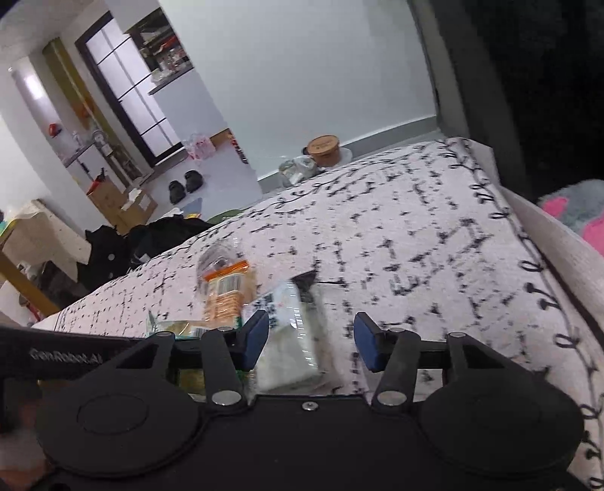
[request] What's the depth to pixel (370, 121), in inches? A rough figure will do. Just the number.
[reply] 47
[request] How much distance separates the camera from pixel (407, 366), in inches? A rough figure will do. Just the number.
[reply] 3
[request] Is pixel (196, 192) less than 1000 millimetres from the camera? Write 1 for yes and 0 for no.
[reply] 0
